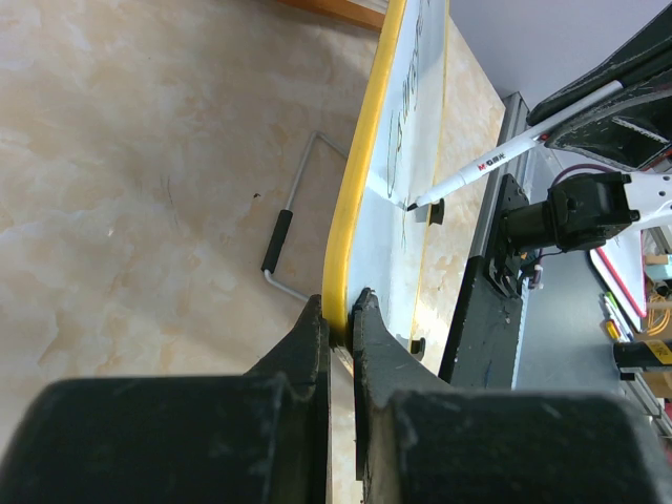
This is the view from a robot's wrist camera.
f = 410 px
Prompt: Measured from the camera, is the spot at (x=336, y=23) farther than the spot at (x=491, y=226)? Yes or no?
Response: No

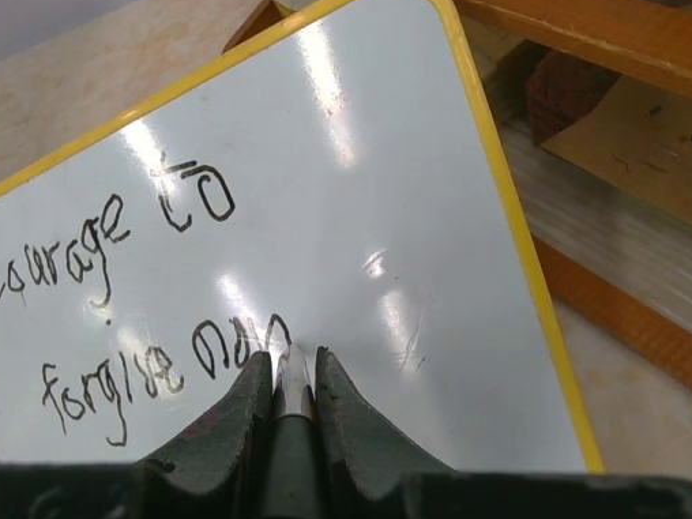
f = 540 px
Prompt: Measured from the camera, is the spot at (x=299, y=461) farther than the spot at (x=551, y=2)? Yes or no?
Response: No

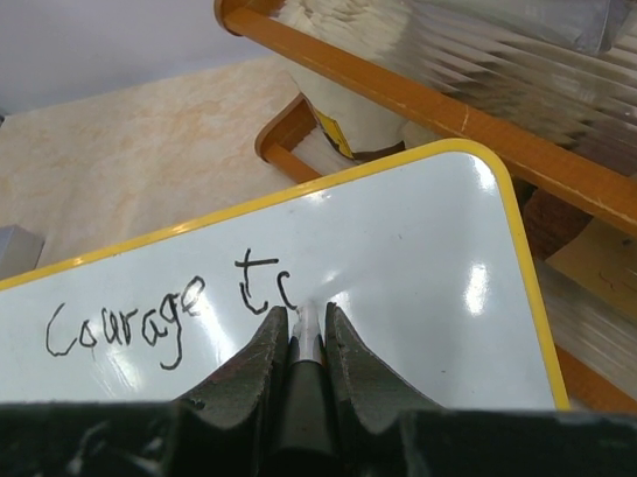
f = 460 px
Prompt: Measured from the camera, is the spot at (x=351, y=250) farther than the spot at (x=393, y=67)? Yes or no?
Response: No

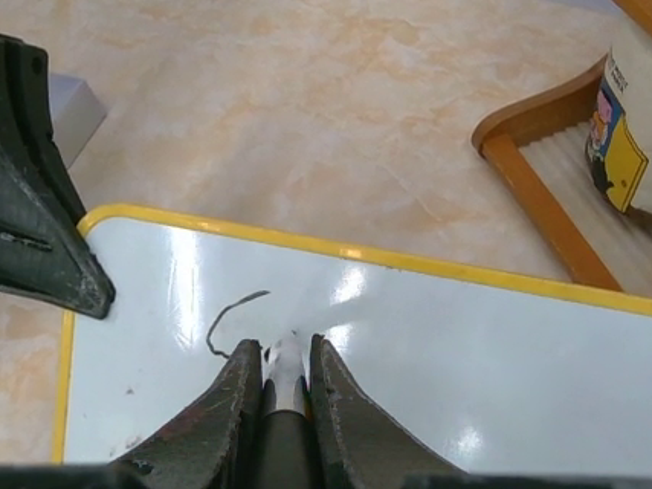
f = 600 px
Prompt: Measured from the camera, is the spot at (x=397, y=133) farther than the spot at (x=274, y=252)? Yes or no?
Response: Yes

